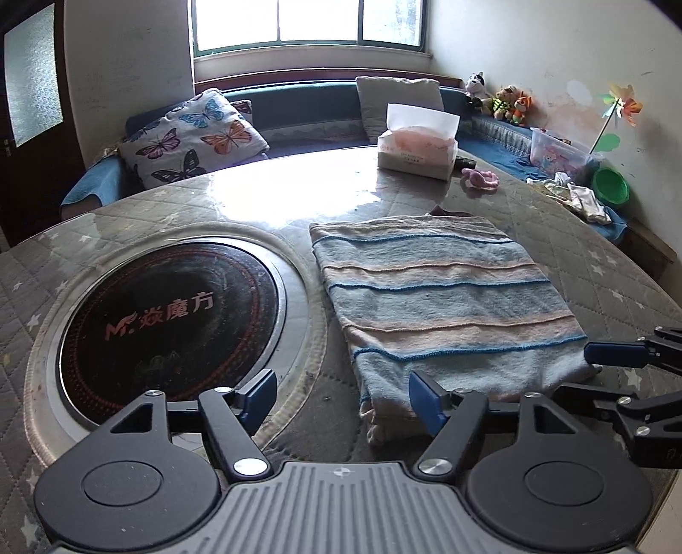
Input: Is the camera closer to the point at (227, 129) than to the point at (206, 327)?
Options: No | Yes
Output: No
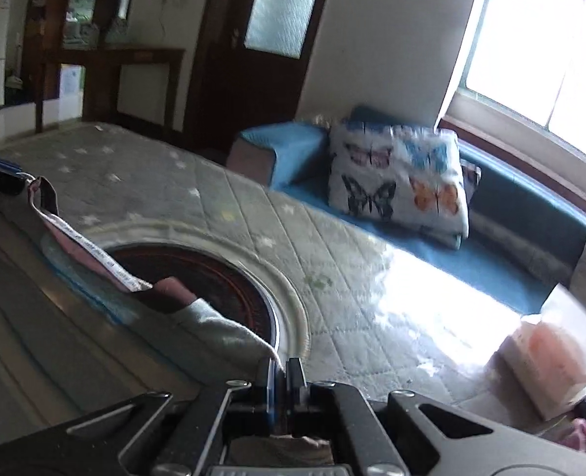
Input: Is the camera closer to the point at (456, 34) than to the point at (178, 40)?
Options: Yes | No
Output: Yes
